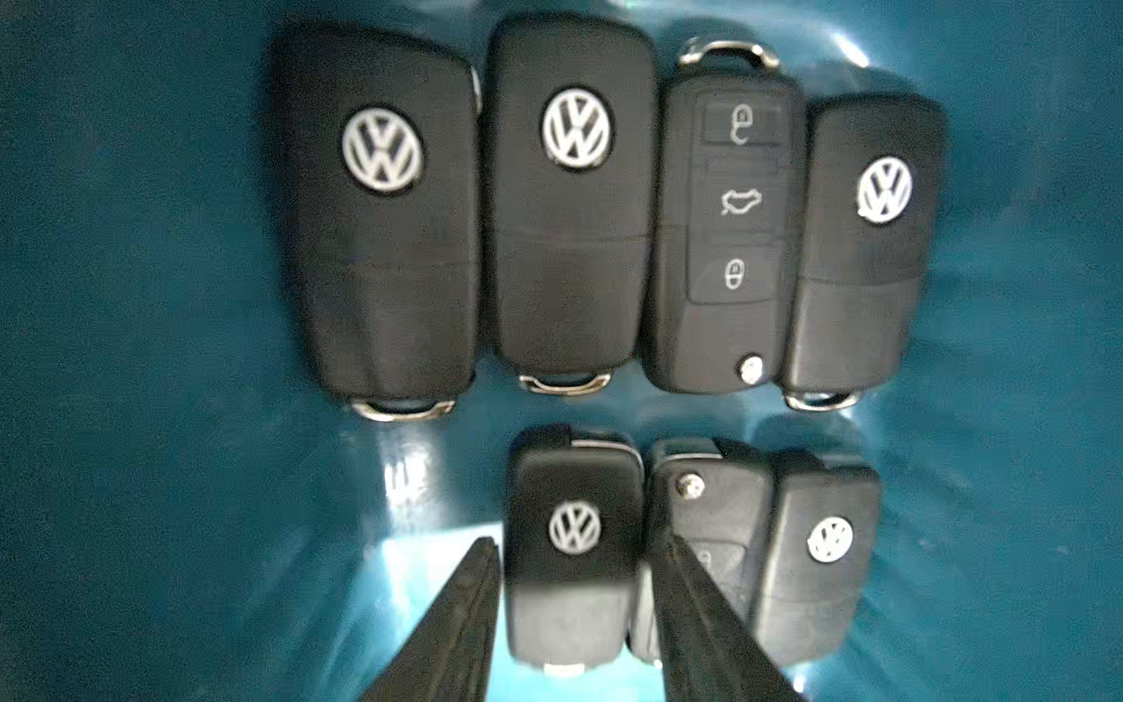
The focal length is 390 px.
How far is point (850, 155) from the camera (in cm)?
8.2
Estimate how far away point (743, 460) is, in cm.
10.0
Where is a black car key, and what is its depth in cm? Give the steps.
Position in the image: (376, 96)
Edges: (285, 223), (478, 220)
Size in the image = √((478 − 285)² + (223 − 220)²) = 193 px
Physical size ≈ 3.5 cm
Depth = focal length × physical size ÷ size in the image = 390 × 3.5 ÷ 193 = 7.1 cm
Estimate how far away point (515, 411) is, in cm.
10.1
